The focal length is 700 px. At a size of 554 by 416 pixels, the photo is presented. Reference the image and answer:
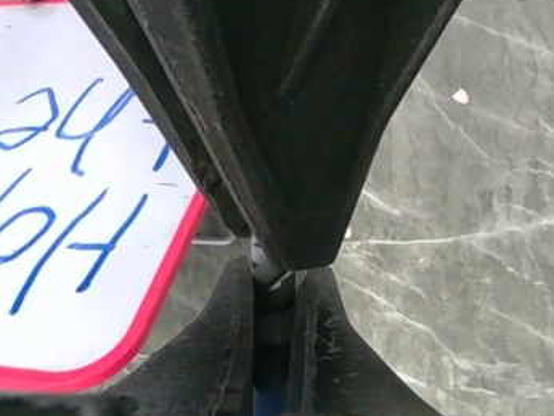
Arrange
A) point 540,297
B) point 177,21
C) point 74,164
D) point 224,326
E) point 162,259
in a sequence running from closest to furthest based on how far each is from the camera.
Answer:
point 177,21, point 224,326, point 162,259, point 74,164, point 540,297

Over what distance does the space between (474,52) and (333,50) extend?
13.43 inches

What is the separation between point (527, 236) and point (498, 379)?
0.264 ft

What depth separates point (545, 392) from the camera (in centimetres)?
36.0

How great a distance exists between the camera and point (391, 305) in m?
0.39

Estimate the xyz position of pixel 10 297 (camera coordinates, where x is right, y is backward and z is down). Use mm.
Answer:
(-99, -266, 34)

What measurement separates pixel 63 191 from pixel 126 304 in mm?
80

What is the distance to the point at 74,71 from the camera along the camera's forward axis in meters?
0.39

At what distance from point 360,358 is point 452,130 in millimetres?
336

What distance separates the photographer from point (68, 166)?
1.058 feet

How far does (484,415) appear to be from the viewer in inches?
14.35

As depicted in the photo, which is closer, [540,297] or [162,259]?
[162,259]

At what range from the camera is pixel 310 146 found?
10.9 centimetres

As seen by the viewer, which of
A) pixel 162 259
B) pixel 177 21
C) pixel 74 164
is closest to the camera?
pixel 177 21

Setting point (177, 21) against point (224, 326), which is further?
point (224, 326)

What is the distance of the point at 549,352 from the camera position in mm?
364

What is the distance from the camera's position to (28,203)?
0.31m

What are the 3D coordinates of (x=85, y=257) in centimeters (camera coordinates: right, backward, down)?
(-7.3, -27.4, 1.9)

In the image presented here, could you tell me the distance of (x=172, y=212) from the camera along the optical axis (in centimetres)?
28.5

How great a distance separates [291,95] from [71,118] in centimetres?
27.3

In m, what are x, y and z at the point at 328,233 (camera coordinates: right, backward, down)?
(0.009, -0.120, 0.004)

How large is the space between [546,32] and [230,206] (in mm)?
345

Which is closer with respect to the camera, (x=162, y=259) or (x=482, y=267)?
(x=162, y=259)
